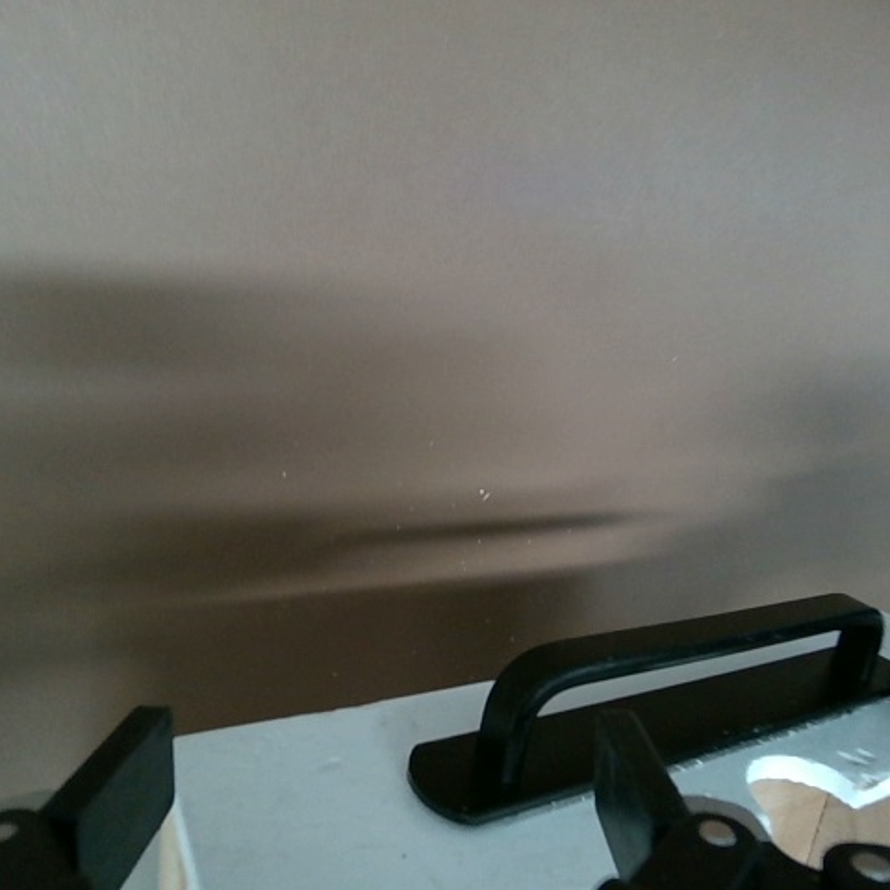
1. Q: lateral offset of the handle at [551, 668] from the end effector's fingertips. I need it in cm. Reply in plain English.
About 4.4 centimetres to the right.
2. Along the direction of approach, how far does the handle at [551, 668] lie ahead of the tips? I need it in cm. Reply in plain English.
Around 3.7 centimetres forward.
